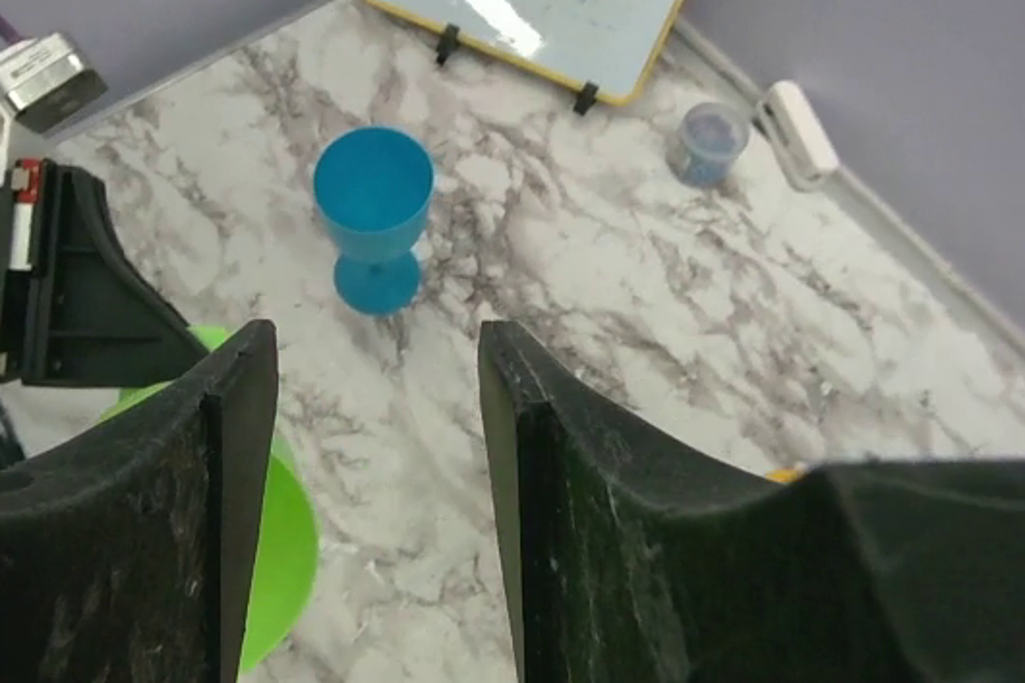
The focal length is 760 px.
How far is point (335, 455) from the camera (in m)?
0.60
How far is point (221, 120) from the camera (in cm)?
73.6
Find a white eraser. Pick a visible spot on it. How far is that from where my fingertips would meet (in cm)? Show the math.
Where the fingertips would meet: pixel (378, 331), depth ~ 14.9 cm
White eraser: pixel (803, 148), depth ~ 69.1 cm
Forward = object depth - fingertip depth = 69.1 - 14.9 = 54.2 cm
Right of the fingertips ~ 36.3 cm
Down from the fingertips ~ -10.0 cm
Total distance = sqrt(forward**2 + right**2 + down**2) = sqrt(54.2**2 + 36.3**2 + (-10.0)**2) = 66.0 cm
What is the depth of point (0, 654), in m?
0.05
